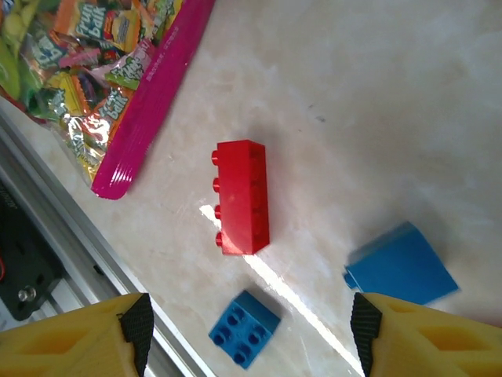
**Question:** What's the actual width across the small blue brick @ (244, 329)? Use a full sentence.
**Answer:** The real width of the small blue brick @ (244, 329) is roughly 3.1 centimeters.

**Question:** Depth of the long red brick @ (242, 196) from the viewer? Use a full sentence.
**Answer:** The long red brick @ (242, 196) is at a depth of 16.9 centimeters.

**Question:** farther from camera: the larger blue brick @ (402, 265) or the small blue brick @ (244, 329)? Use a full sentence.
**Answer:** For the larger blue brick @ (402, 265) versus the small blue brick @ (244, 329), the deeper object is the small blue brick.

